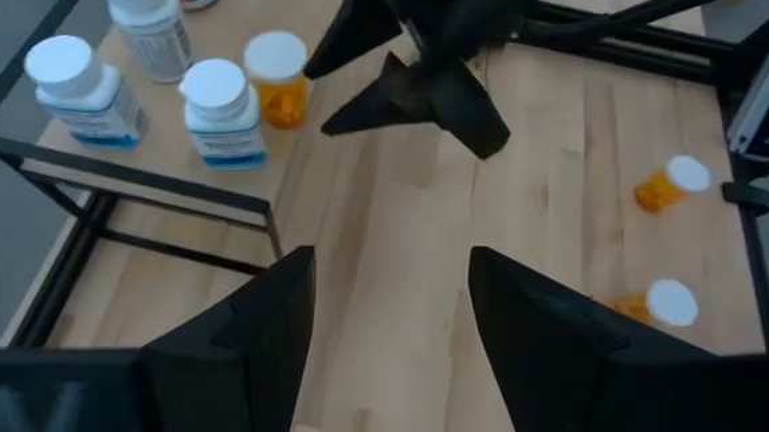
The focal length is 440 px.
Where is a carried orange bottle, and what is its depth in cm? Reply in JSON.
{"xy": [683, 179], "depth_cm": 47.3}
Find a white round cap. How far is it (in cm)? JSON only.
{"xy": [274, 51], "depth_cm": 31.1}
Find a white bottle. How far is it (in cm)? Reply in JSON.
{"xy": [144, 3], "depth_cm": 30.3}
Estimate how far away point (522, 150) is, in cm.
55.0
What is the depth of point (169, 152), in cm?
34.2
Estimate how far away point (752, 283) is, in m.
0.50
